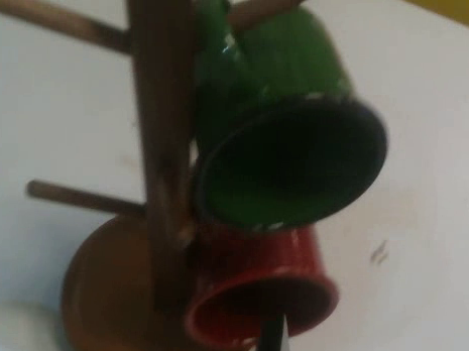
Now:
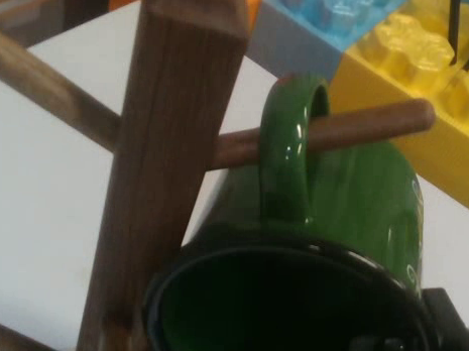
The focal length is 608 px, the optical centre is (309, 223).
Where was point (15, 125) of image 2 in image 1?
[32, 39]
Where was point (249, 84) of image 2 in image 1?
out of view
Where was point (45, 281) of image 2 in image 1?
[103, 160]
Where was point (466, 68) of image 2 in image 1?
out of view
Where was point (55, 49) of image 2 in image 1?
out of view
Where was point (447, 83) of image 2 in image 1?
out of view
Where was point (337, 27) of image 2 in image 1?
out of view
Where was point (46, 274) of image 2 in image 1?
[102, 154]
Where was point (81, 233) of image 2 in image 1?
[117, 116]
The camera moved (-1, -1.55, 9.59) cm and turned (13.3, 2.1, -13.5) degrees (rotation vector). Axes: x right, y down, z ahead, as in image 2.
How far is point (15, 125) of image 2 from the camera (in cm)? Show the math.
In image 1: (32, 39)
Lens distortion: small
With the camera's turn undone = (32, 39) rotated by (-13.3, -2.1, 13.5) degrees = (53, 124)
Parallax in x = 53 − 15 = 38 px
Pixels from centre = 53 − 309 = -256 px
Depth = (focal length × move right − pixels from centre × move ahead) / parallax = (608 × (-1) − (-256) × 9.59) / 38 = (-608 − (-2455.04)) / 38 = 1847.04 / 38 = 48.6 cm
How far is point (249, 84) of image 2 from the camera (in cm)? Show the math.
In image 1: out of view, so can't triangulate
Estimated depth ≈ 62.5 cm
